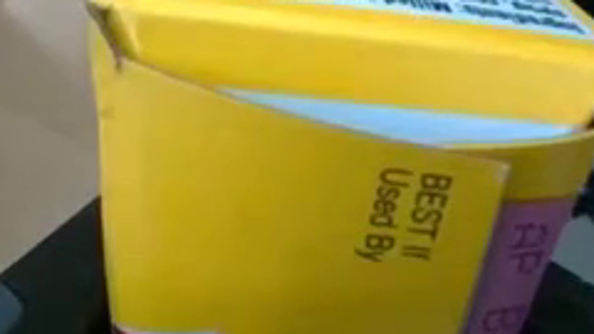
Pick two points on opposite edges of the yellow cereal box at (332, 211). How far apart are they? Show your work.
Real size: about 3.6 cm
Endpoints: (100, 103), (528, 302)
Size in pixels = sqrt((528 - 100)^2 + (302 - 103)^2) = 472 px
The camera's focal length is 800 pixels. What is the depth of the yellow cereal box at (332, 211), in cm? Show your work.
Distance from the camera = focal length * real size / size in pixels = 800 * 3.6 / 472 = 6.1 cm
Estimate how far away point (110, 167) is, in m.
0.06
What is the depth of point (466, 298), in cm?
5.8
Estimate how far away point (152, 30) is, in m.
0.06
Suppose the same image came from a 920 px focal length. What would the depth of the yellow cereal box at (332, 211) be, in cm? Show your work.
Distance from the camera = focal length * real size / size in pixels = 920 * 3.6 / 472 = 7.0 cm
